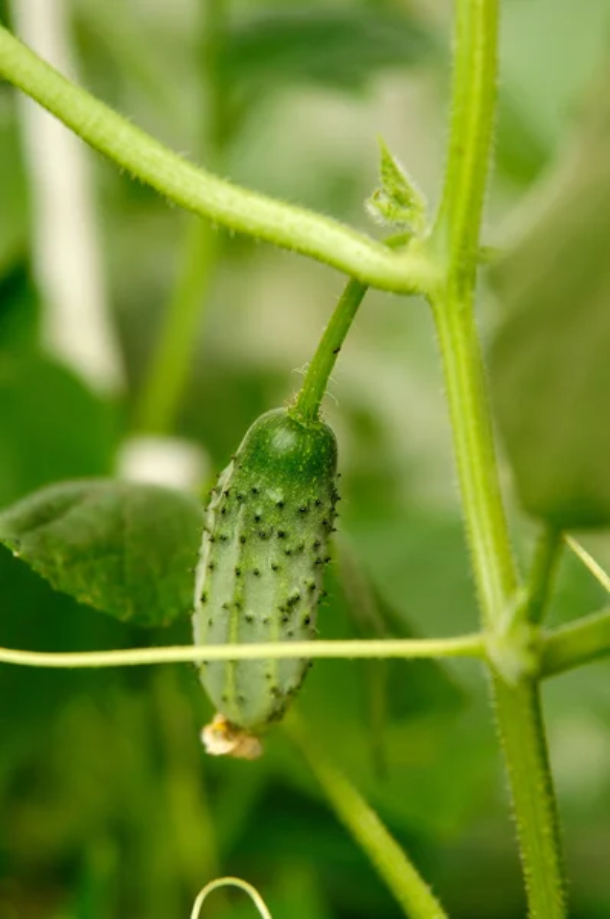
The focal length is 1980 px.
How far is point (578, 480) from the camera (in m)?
0.354
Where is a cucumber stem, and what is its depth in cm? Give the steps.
Location: (333, 343)
Edges: (296, 417), (397, 233)
Size in the image = √((397 - 296)² + (417 - 233)²) = 210 px
True size ≈ 4.0 cm
Distance from the camera = focal length · true size / size in the image = 1980 · 4.0 / 210 = 37.7 cm
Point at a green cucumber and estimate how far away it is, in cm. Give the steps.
Location: (264, 562)
Edges: (236, 728), (288, 412)
Size in the image = √((288 - 236)² + (728 - 412)²) = 320 px
True size ≈ 6.2 cm
Distance from the camera = focal length · true size / size in the image = 1980 · 6.2 / 320 = 38.4 cm
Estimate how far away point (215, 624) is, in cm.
38.8
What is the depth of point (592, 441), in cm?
35.0
